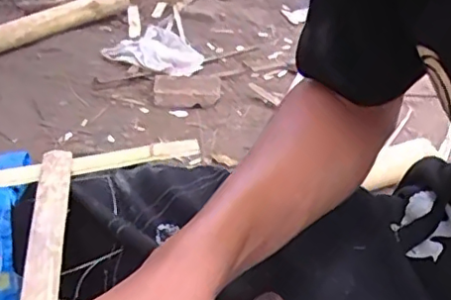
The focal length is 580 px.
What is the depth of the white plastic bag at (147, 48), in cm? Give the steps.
Edges: (104, 48), (196, 72)
True span ≈ 25.8 cm
Span in pixels = √((196 - 104)² + (72 - 48)²) = 95 px
Distance = focal length · true span / span in pixels = 580 · 25.8 / 95 = 157.5 cm
